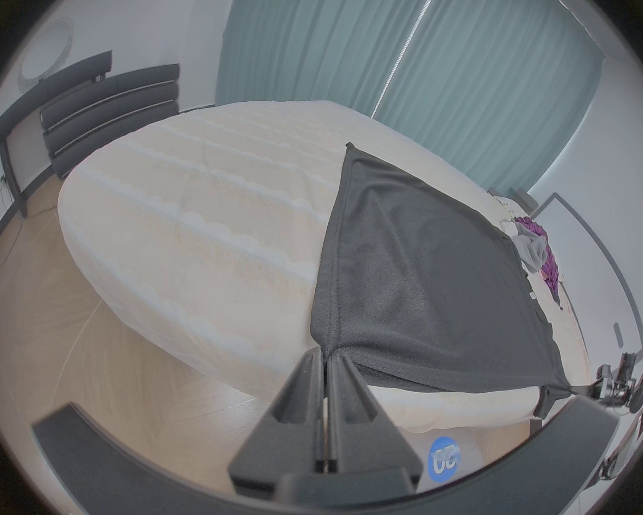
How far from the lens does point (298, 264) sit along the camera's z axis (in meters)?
0.154

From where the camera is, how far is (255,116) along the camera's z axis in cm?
37.5

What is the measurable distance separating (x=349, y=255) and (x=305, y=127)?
40.7cm

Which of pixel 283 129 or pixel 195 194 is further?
pixel 283 129

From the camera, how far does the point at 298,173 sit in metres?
0.242

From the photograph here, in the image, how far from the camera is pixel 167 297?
11.0cm

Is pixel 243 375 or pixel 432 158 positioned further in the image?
pixel 432 158

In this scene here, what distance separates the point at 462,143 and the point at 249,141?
5.707 ft

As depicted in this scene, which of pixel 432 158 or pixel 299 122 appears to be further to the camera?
pixel 432 158

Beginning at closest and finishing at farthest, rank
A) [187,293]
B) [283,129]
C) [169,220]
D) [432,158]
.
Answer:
1. [187,293]
2. [169,220]
3. [283,129]
4. [432,158]

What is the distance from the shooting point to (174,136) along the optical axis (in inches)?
8.67

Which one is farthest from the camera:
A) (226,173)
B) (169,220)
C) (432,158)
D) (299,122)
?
(432,158)

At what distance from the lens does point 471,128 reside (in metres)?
1.024

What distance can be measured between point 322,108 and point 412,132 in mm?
970

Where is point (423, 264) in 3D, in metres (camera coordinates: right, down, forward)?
(0.117, 0.008, 0.192)

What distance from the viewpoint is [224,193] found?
0.174m

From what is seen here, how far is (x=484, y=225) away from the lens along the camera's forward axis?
0.363 meters

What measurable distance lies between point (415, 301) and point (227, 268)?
0.533 ft

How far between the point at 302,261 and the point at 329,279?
3.0 cm

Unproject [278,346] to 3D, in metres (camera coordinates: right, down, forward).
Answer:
(-0.030, 0.061, 0.117)

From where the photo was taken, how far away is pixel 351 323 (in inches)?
4.88

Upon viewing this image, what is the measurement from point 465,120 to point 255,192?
1.796 metres

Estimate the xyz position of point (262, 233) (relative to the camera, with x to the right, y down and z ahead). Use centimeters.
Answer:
(-5.3, -2.2, 15.9)
